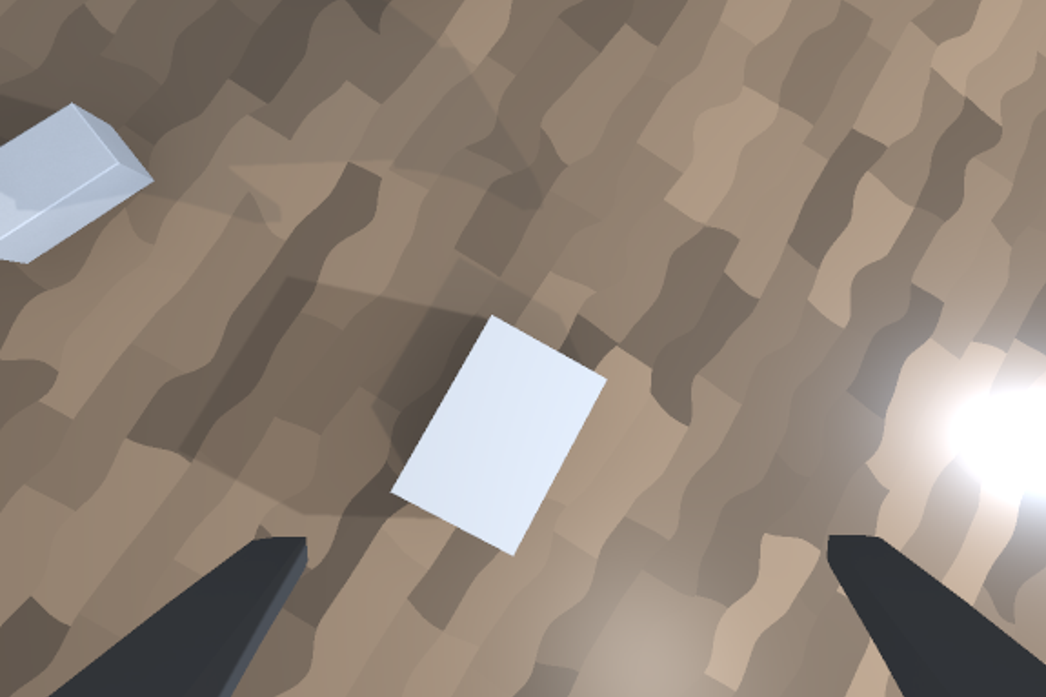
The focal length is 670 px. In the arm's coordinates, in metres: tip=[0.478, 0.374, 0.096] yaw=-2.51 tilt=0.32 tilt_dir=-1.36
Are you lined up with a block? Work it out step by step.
Block: at (499, 435)
Where the gripper would land: (525, 448)
Offset right in the image ≈ -0.008 m
Offset up in the image ≈ 0.004 m
Image right, in the arm's axes = (cos(yaw), sin(yaw)) = (cos(-2.51), sin(-2.51)) = (-0.807, -0.590)
Image up, in the arm's axes = (-sin(yaw), cos(yaw)) = (0.590, -0.807)
Move = offset right × image right + offset up × image up = -0.008 × (-0.807, -0.590) + 0.004 × (0.590, -0.807) = (0.009, 0.001) m
New position = tip + move = (0.478, 0.374) + (0.009, 0.001) = (0.487, 0.375) m
Length of the move = √(0.009² + 0.001²) = 0.009 m
Lined up (within 0.02 m)? 0.009 < 0.02, so yes
